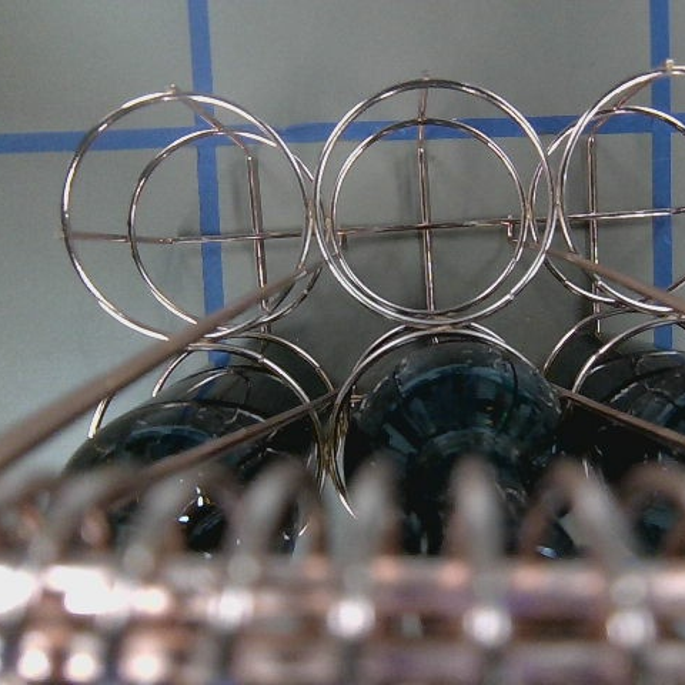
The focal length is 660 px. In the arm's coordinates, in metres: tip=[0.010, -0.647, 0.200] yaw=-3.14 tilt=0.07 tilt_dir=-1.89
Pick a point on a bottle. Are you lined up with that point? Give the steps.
Bottle: at (460, 398)
Going straight down, the gripper lands at: (445, 442)
Error right in the picture ≈ -0.002 m
Error up in the picture ≈ 0.042 m
Picture right, in the arm's axes = (cos(yaw), sin(yaw)) = (cos(-3.14), sin(-3.14)) = (-1.000, -0.002)
Picture up, in the arm's axes = (-sin(yaw), cos(yaw)) = (0.002, -1.000)
Move = error right × picture right + error up × picture up = -0.002 × (-1.000, -0.002) + 0.042 × (0.002, -1.000) = (0.002, -0.042) m
New position = tip + move = (0.010, -0.647) + (0.002, -0.042) = (0.012, -0.689) m
Length of the move = √(0.002² + (-0.042)²) = 0.042 m
Lined up (within 0.02 m)? 0.042 ≥ 0.02, so no
